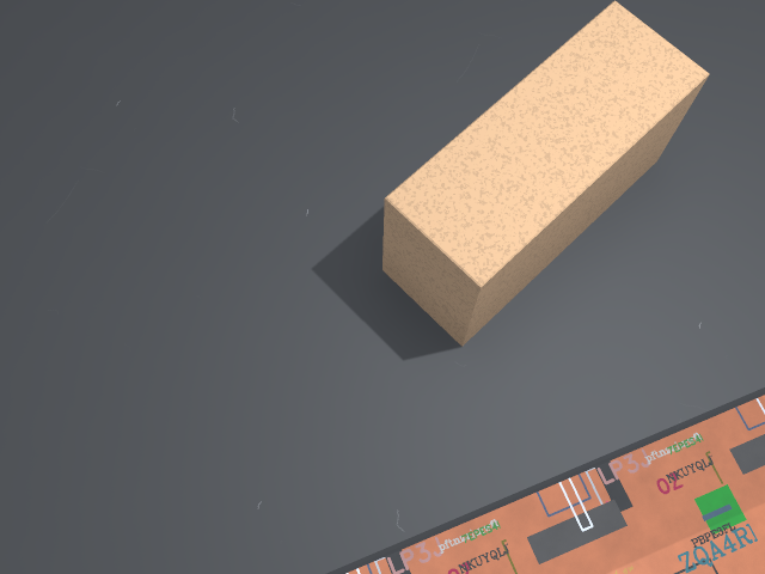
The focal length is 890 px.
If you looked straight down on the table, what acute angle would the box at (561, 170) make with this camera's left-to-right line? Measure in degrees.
44

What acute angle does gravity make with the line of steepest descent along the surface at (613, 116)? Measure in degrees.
90

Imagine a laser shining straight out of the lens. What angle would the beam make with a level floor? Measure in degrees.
69

